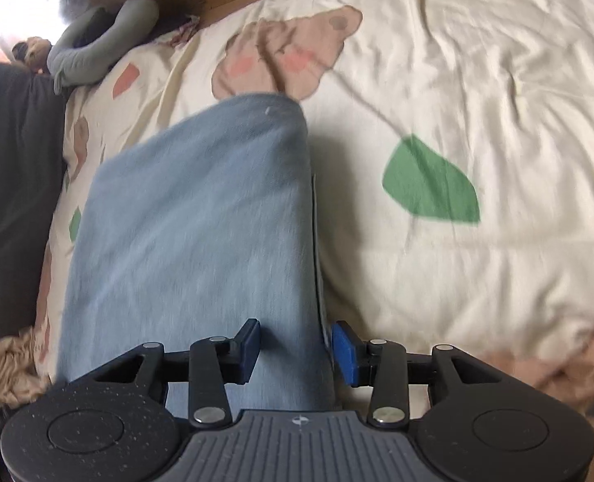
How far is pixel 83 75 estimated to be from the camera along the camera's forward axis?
45.1 centimetres

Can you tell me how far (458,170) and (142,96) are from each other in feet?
1.607

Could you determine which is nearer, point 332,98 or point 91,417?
point 91,417

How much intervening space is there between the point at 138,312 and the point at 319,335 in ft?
0.405

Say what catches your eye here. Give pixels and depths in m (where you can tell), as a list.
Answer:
- crumpled tan cloth (10, 366)
- sheet (469, 99): 0.174 m

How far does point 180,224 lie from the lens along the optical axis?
183 millimetres

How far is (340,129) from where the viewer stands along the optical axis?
22.1 cm

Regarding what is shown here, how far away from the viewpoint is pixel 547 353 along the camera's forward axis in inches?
4.46

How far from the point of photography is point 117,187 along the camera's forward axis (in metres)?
0.219

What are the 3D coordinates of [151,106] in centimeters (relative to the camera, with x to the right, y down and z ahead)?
(-22.7, -21.1, 40.1)

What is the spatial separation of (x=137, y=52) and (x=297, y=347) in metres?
0.608

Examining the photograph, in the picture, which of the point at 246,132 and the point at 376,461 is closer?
the point at 376,461

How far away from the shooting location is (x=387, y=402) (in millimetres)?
57

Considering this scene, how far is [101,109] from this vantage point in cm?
46.8

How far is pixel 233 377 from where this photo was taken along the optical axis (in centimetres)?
9.0

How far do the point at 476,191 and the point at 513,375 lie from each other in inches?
4.33

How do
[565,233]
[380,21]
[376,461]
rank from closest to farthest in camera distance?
[376,461] → [565,233] → [380,21]

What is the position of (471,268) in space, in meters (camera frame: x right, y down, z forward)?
(0.098, 0.015, 0.150)
